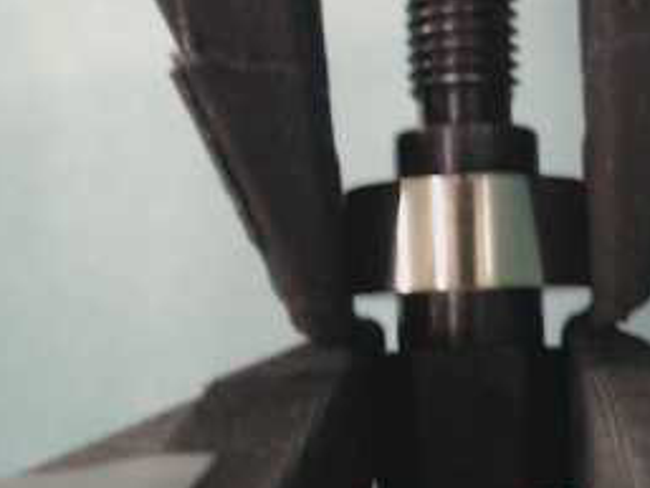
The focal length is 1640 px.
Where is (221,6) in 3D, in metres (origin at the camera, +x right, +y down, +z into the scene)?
(-0.007, -0.017, 0.119)

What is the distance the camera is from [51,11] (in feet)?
0.948

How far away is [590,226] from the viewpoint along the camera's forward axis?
15.3 centimetres

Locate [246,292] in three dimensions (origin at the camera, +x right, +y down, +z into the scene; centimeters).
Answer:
(-1.2, 0.7, 24.6)

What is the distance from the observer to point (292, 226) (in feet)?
0.418

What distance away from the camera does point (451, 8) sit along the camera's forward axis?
155 millimetres

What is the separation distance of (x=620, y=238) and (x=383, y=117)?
113 mm

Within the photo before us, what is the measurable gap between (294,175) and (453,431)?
36 mm

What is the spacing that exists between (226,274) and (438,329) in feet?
0.331

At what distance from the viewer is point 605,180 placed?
0.133 metres

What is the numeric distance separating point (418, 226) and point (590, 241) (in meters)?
0.016

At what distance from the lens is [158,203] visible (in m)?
0.260

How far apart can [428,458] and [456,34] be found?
40 millimetres

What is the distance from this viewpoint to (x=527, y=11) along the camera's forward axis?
259mm

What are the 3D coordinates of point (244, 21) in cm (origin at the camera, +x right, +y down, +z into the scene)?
(-0.6, -1.6, 12.0)

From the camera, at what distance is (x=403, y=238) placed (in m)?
0.153

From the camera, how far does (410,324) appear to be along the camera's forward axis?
0.504ft
